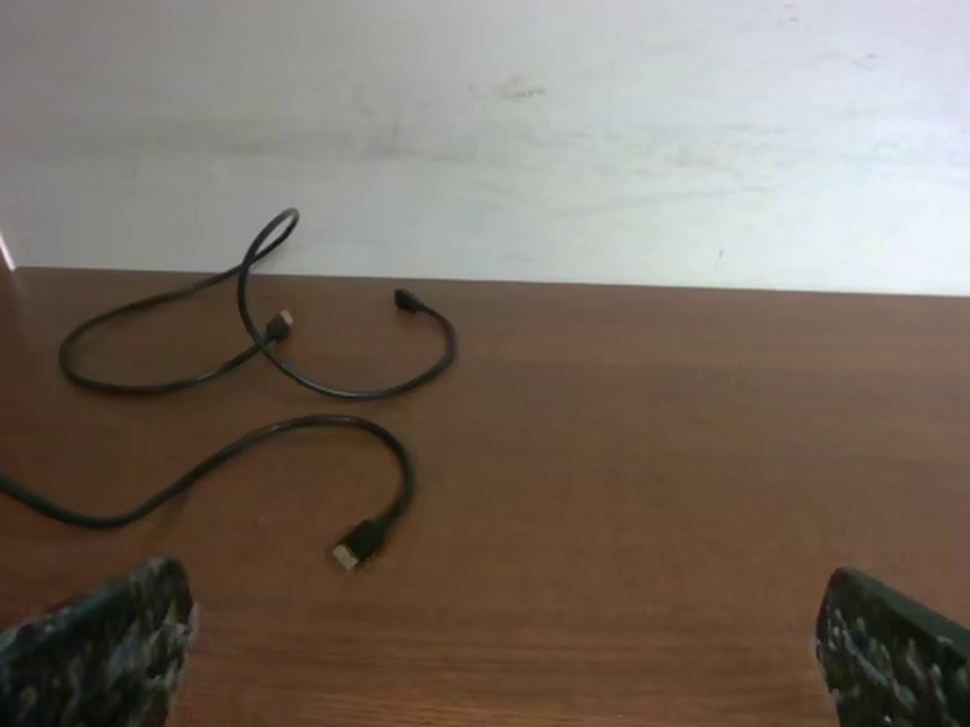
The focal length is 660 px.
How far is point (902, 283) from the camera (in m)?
0.61
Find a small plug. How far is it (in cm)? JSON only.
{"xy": [358, 548], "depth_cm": 32.8}
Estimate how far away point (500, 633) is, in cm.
29.1
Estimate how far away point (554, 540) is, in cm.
33.9
